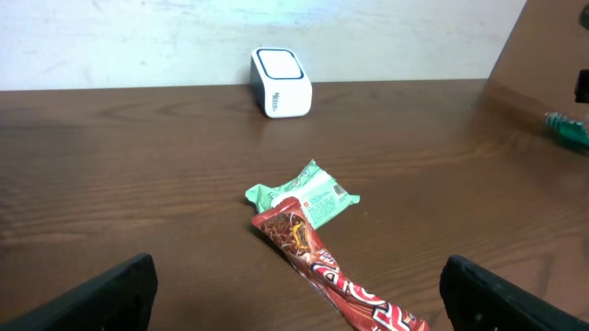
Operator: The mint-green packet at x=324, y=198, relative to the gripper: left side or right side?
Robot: right
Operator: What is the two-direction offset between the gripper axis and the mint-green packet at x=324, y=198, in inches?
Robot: right by 1.2, down by 4.3
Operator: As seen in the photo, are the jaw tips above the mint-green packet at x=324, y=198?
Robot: no
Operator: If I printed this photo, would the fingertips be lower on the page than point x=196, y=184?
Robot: yes
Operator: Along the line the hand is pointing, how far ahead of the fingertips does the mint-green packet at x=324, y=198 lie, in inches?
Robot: 8.6
